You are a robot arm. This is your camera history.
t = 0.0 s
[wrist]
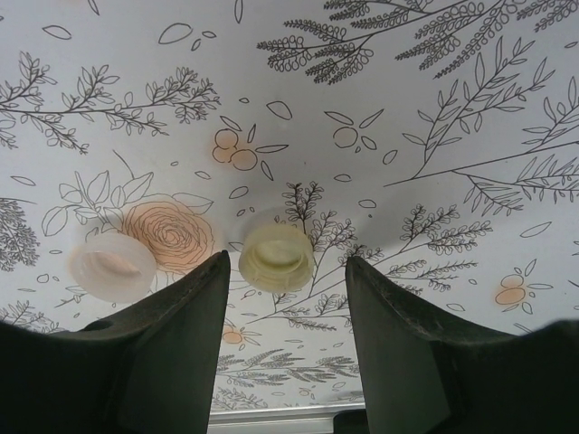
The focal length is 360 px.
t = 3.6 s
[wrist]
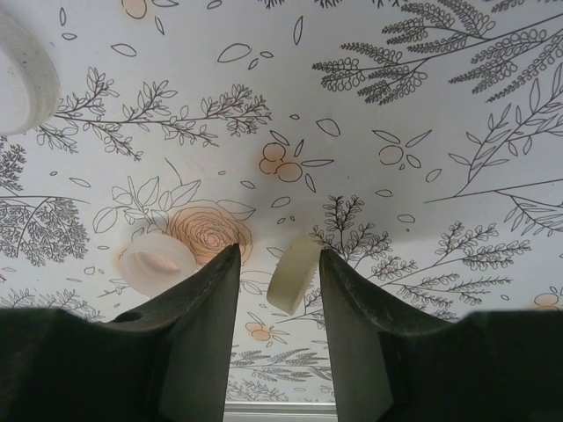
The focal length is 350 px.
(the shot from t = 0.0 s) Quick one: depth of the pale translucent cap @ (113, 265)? 0.152 m
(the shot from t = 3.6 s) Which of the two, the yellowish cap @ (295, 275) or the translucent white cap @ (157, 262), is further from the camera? The translucent white cap
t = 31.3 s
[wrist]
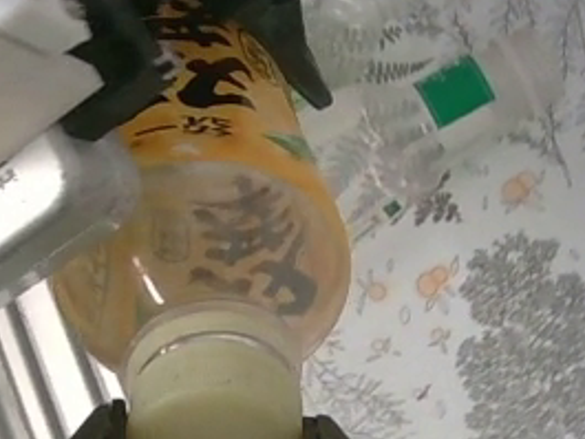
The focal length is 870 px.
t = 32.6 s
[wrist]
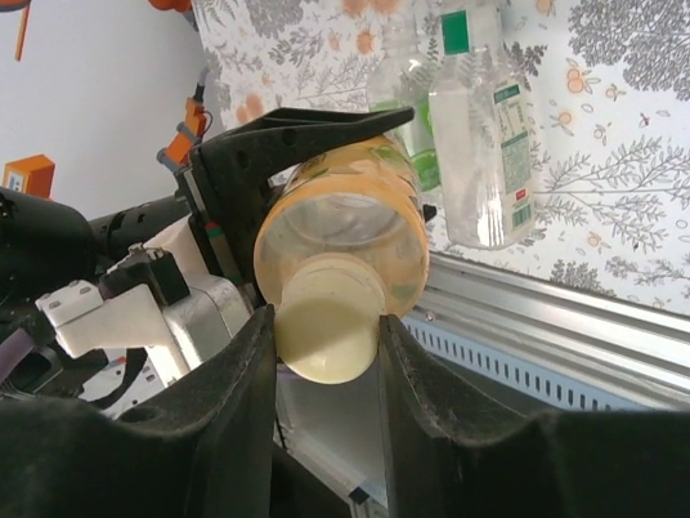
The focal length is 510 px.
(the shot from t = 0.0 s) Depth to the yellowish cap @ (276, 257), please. 0.154 m
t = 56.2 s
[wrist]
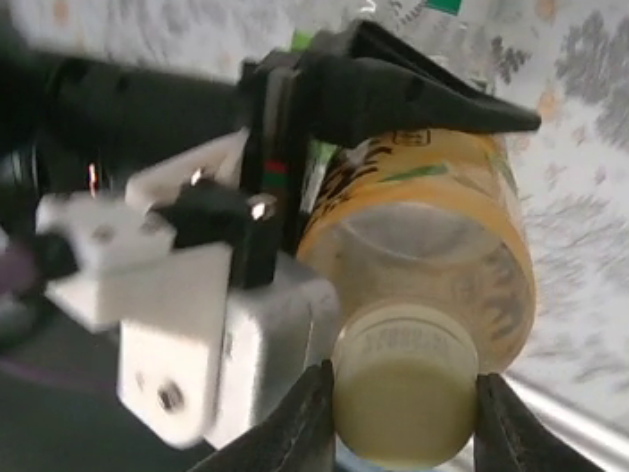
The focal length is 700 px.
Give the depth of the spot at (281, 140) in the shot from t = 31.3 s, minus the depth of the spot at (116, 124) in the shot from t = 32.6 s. -0.545 m
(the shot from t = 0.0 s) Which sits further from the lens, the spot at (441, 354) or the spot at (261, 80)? The spot at (261, 80)
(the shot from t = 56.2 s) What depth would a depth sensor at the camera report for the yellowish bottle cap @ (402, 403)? 0.133 m
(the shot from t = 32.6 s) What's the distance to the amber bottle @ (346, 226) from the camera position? 0.179 m
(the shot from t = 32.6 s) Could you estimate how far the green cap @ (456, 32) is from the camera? 0.352 m
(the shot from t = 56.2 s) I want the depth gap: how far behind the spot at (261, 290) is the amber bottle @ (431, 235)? 0.028 m
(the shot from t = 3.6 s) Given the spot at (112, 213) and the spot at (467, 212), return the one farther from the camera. The spot at (112, 213)
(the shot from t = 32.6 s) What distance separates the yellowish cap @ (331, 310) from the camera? 0.139 m
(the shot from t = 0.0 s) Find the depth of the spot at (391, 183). 0.132 m
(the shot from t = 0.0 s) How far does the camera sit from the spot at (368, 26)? 0.103 m
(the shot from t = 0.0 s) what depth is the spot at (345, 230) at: 0.146 m
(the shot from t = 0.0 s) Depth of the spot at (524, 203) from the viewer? 0.135 m
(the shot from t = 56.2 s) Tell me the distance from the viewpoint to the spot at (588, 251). 0.407 m
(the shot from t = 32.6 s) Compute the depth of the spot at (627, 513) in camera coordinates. 0.032 m
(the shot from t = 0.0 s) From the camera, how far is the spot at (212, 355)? 0.117 m
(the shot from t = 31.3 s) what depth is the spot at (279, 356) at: 0.144 m
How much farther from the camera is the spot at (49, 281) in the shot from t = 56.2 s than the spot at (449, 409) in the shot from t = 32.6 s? 0.044 m
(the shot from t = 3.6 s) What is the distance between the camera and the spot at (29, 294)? 0.200 m
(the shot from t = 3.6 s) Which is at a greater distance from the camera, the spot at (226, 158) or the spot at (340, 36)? The spot at (226, 158)
